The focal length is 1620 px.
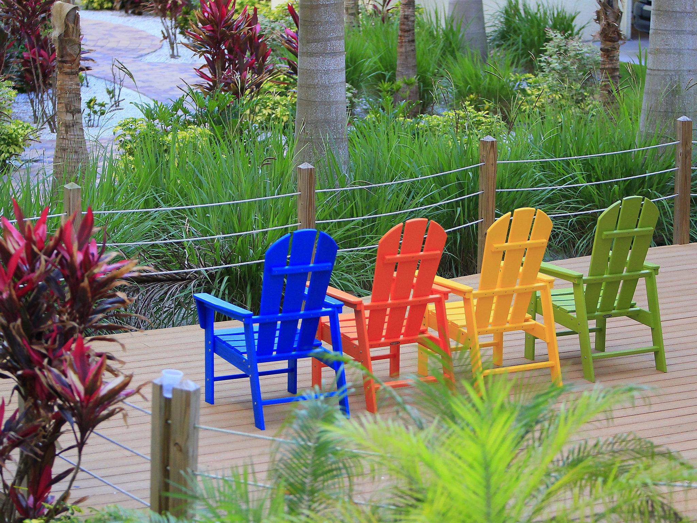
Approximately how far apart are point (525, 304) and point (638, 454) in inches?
159

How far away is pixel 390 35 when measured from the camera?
2580 cm

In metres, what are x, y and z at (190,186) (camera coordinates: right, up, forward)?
(-1.19, 0.57, 12.23)

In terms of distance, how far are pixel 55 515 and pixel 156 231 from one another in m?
6.31

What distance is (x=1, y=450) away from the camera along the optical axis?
17.4 feet

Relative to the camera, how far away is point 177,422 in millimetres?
4945

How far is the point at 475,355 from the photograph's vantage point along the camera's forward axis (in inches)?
207

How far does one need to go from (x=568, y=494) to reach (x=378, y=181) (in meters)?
7.16

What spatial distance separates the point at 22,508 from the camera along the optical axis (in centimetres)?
562

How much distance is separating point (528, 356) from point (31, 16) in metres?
16.8

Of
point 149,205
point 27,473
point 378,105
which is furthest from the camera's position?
point 378,105

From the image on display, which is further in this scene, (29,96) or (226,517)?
(29,96)

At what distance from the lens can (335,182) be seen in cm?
1333

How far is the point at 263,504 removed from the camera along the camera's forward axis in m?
4.07

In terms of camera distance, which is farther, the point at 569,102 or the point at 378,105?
the point at 378,105

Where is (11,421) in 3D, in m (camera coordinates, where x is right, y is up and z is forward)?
(-1.13, -0.54, 5.44)

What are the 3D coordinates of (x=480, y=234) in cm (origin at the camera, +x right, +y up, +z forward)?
(106, 21, 1300)

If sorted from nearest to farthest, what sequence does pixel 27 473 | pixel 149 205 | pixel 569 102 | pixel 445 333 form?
1. pixel 27 473
2. pixel 445 333
3. pixel 149 205
4. pixel 569 102

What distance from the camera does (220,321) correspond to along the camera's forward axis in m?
11.3

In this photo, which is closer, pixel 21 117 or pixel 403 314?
pixel 403 314

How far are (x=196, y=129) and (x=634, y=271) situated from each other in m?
7.07

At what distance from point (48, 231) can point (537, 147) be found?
5.75 metres

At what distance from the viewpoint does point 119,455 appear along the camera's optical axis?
743 centimetres
